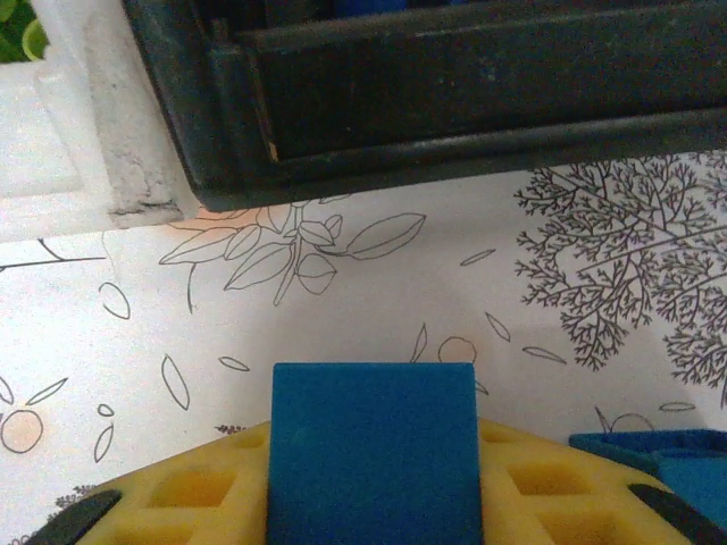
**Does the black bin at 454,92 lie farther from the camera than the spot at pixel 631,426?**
No.

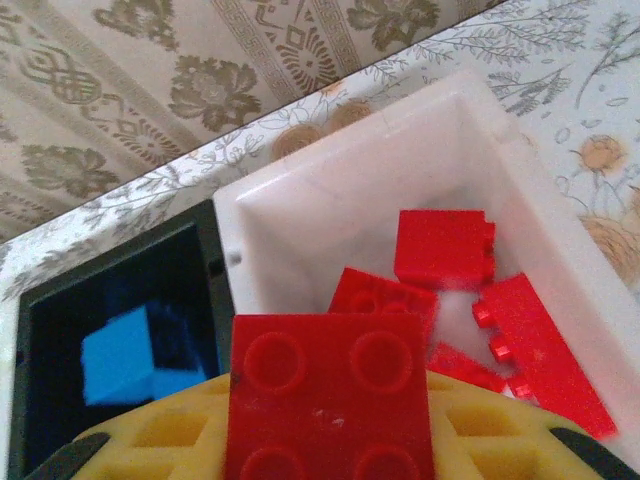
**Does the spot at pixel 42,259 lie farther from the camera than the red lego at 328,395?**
Yes.

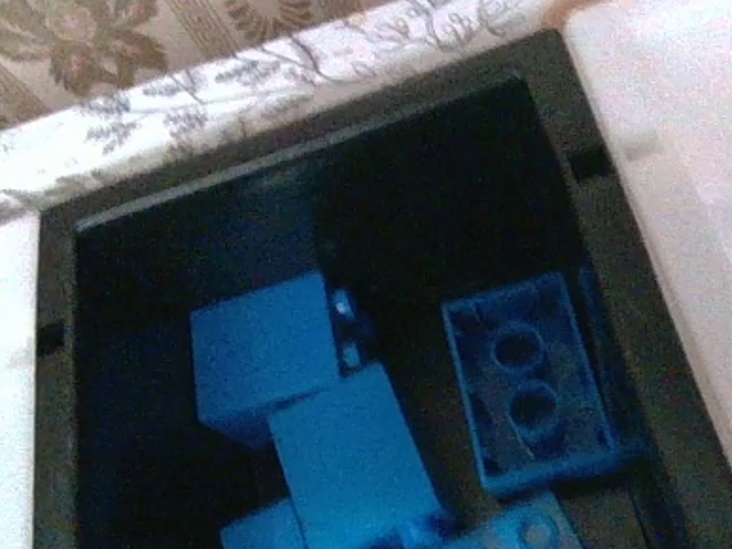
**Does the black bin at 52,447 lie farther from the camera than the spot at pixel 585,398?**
No.

